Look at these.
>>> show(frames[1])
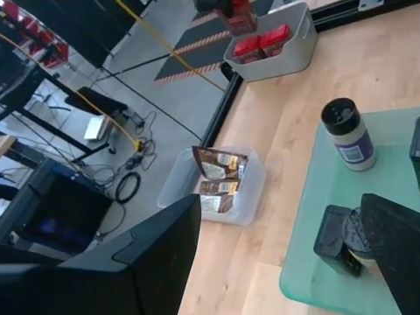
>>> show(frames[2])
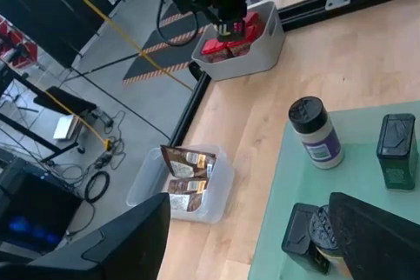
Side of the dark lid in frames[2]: right.
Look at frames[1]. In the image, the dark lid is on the right.
